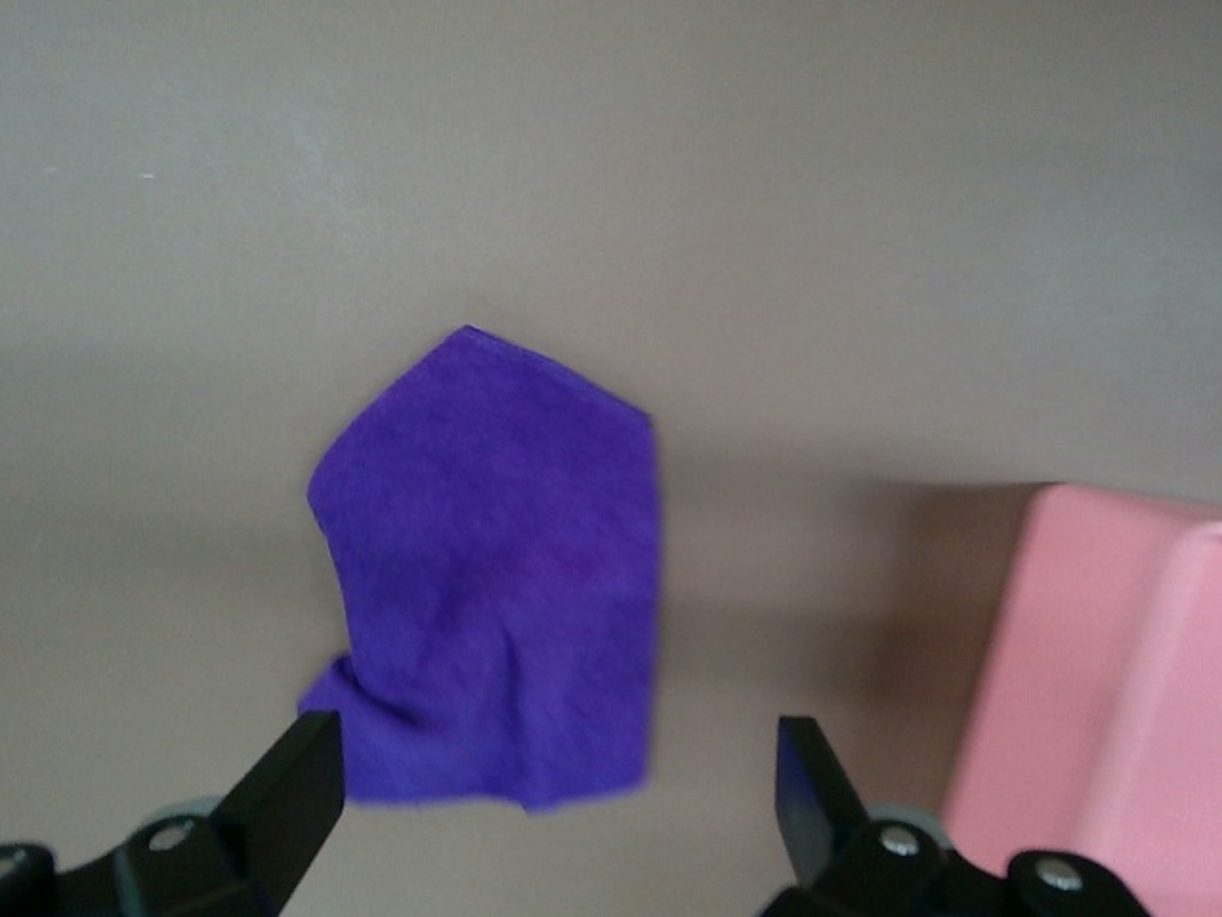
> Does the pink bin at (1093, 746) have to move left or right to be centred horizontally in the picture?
Left
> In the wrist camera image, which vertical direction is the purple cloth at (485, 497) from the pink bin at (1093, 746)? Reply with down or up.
Up
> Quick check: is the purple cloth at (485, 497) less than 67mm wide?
No
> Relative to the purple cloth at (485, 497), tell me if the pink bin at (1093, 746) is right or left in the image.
Right
